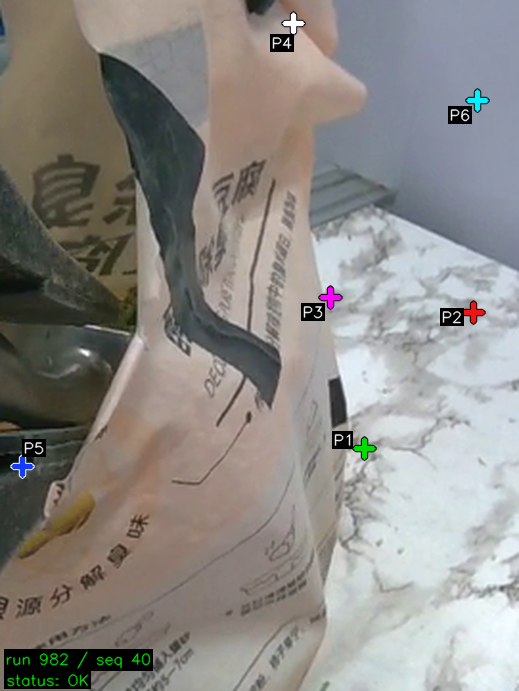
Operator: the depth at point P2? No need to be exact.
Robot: around 0.60 m
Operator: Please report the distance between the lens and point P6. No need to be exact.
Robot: around 0.70 m
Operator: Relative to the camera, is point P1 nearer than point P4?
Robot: nope
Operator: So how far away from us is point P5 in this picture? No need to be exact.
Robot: around 0.09 m
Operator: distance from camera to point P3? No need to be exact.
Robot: around 0.57 m
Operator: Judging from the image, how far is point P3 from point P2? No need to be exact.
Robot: around 0.12 m
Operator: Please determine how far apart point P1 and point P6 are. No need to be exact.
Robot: around 0.41 m
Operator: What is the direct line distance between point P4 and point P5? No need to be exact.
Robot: around 0.14 m
